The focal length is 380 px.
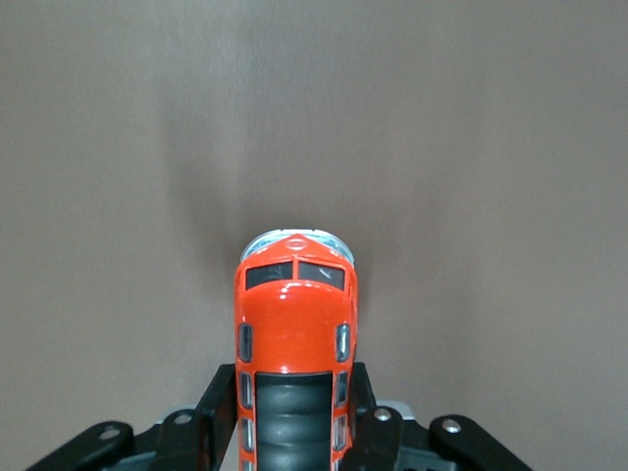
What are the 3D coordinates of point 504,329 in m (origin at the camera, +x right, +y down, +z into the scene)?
(0.092, 0.044, 0.185)

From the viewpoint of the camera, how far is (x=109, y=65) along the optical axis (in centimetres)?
15.1

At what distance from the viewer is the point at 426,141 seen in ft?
0.546

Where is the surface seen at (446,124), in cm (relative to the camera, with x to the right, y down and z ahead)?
(5.7, -5.1, 16.6)

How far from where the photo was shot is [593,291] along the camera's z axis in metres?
0.186

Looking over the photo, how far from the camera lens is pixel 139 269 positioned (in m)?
0.167

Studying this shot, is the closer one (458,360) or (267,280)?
(267,280)

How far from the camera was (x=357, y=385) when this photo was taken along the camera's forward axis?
0.139 meters

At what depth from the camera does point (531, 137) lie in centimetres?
16.9

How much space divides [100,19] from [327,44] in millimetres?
90

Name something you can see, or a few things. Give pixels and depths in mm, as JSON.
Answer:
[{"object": "orange toy bus", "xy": [295, 338], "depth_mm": 131}]

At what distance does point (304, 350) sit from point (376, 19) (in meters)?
0.135

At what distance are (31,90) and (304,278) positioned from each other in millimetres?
133

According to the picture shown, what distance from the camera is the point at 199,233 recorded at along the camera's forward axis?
166 millimetres

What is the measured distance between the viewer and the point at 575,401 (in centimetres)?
19.6

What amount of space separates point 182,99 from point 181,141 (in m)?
0.017

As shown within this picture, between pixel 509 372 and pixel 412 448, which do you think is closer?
pixel 412 448

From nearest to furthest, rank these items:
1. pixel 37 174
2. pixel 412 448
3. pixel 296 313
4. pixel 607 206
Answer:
1. pixel 412 448
2. pixel 296 313
3. pixel 37 174
4. pixel 607 206
